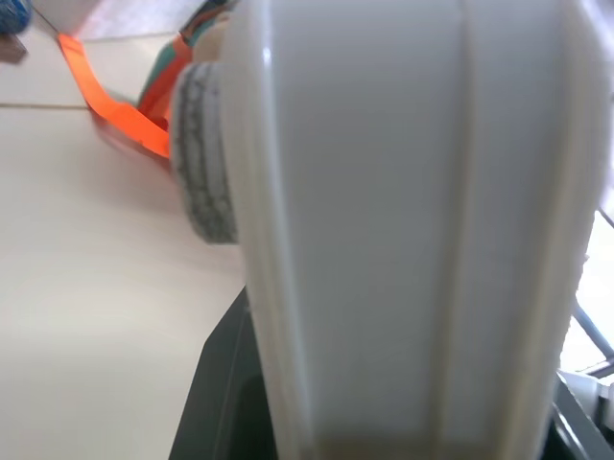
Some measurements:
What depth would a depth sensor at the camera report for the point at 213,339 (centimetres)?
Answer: About 6.5 centimeters.
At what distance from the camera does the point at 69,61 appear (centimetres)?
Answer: About 33.0 centimeters.
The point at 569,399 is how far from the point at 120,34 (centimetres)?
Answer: About 48.5 centimeters.
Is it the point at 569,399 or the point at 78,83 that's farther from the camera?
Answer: The point at 78,83.
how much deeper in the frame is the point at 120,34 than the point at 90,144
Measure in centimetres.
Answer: About 10.1 centimeters.
